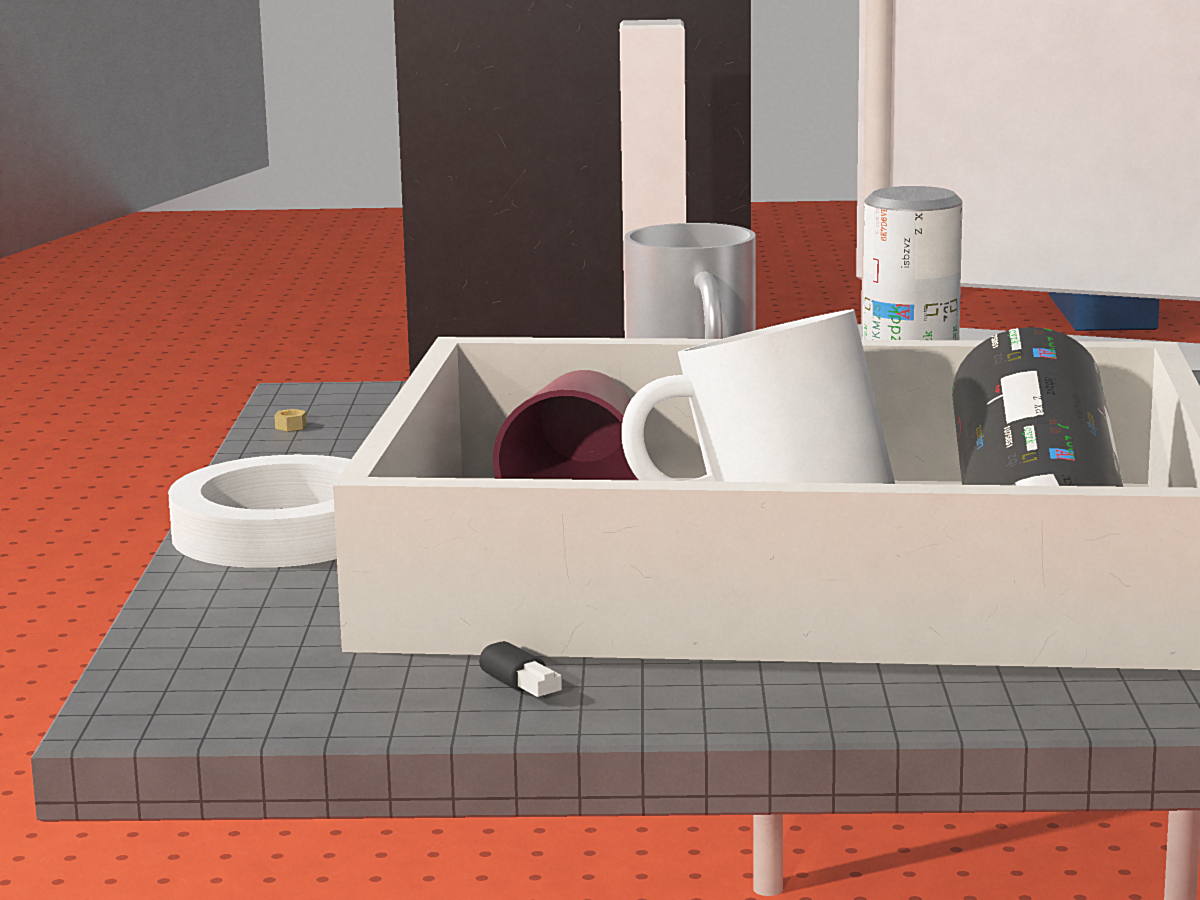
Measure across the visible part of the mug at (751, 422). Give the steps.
True size ≈ 11.5 cm
Edge pixels: (624, 451), (873, 395)
Apparent size = sqrt((873 - 624)^2 + (451 - 395)^2) = 255 px
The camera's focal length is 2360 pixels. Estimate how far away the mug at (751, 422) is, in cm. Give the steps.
Distance from the camera = focal length * true size / apparent size = 2360 * 11.5 / 255 = 106.4 cm
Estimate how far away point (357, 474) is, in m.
1.00
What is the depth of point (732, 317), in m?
1.35
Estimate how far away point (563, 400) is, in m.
1.21
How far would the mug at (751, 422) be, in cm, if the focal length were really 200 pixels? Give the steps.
Distance from the camera = focal length * true size / apparent size = 200 * 11.5 / 255 = 9.0 cm
